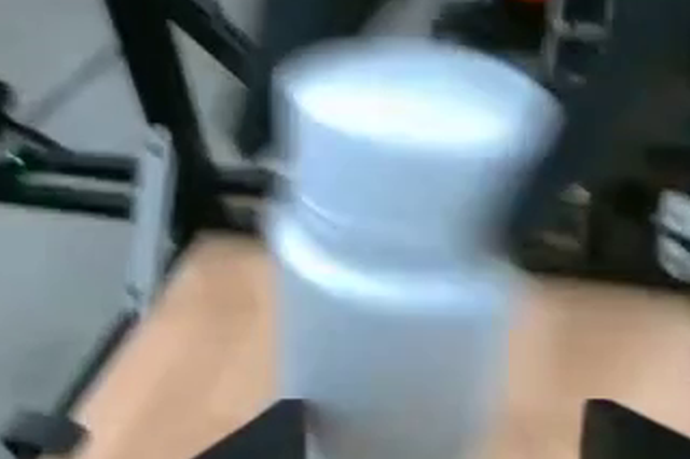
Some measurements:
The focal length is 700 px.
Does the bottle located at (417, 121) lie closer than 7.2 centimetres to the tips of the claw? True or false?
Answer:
true
